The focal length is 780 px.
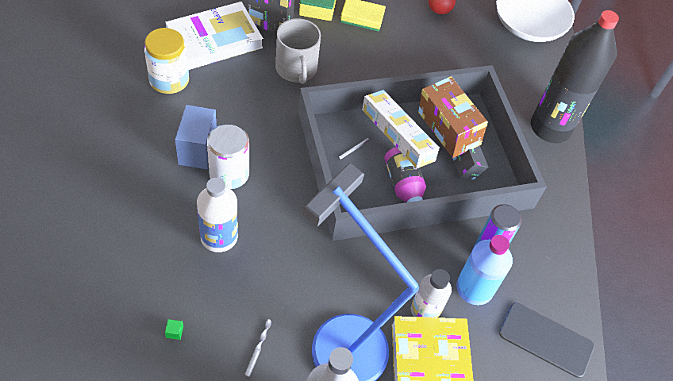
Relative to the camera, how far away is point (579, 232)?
1469 mm

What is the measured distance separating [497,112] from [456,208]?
0.261m

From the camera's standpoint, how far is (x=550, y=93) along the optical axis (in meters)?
1.500

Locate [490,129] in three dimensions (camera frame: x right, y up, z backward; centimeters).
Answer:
(31.3, 12.4, -158.1)

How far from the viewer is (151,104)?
5.039 feet

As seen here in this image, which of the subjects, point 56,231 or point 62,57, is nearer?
point 56,231

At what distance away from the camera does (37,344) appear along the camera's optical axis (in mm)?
1252

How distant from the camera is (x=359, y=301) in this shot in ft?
4.422

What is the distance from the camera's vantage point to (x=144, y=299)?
1311 mm

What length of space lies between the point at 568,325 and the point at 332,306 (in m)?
0.417

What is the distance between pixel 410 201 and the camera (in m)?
1.421

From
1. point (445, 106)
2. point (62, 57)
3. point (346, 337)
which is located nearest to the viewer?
point (346, 337)

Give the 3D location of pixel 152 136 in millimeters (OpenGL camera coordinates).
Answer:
(-354, 105, -1495)

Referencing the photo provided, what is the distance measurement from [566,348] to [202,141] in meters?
0.732

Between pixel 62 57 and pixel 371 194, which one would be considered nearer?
pixel 371 194

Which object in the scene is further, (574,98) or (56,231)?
(574,98)

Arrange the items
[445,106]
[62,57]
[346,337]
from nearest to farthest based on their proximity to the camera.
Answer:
[346,337] < [445,106] < [62,57]

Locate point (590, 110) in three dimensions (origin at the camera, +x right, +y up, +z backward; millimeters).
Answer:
(834, 262, -2545)

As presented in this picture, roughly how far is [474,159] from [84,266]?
28.85 inches

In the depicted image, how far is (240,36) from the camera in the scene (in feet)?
5.306

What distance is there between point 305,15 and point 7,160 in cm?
68.7

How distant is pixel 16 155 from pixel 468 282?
85.8 centimetres

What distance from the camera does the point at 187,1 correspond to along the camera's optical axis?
1.697 m
